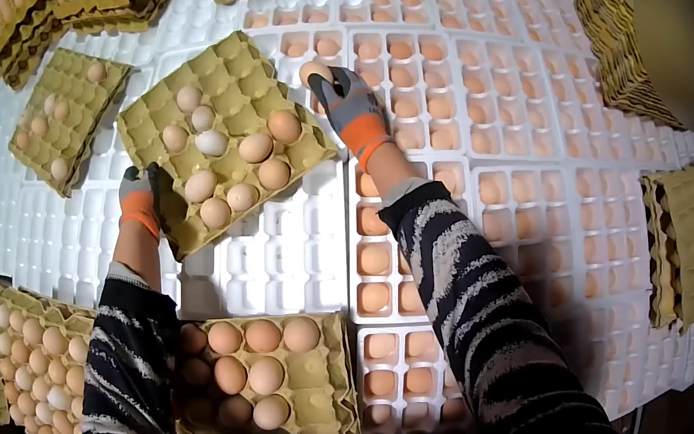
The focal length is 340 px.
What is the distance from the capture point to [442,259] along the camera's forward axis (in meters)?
0.342

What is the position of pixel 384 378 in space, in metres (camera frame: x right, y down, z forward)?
(0.059, 0.243, 0.475)

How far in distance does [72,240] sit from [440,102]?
71.2 centimetres

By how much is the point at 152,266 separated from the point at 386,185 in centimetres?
30.4

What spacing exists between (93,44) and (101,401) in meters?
0.772

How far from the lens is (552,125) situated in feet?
1.686

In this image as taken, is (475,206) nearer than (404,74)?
Yes

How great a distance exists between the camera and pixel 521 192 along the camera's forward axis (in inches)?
20.24

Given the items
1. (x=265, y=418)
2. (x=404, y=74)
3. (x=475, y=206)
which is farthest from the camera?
(x=404, y=74)

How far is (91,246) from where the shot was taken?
1.604 ft

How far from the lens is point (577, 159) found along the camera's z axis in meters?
0.511

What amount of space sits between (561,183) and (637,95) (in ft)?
0.811

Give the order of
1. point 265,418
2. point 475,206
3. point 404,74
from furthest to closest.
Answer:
point 404,74, point 475,206, point 265,418

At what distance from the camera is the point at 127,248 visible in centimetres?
34.7

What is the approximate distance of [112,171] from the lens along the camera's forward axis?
51.5cm

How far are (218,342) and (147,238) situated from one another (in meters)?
0.159

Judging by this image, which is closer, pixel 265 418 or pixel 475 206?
pixel 265 418

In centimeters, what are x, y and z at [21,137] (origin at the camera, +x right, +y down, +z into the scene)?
(-69.6, -15.6, 47.2)

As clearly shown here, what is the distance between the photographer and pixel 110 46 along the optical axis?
569 millimetres

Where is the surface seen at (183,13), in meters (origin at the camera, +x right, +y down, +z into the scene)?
(-0.339, -0.423, 0.568)

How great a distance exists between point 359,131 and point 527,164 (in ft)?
0.949

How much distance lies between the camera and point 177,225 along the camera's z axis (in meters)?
0.461
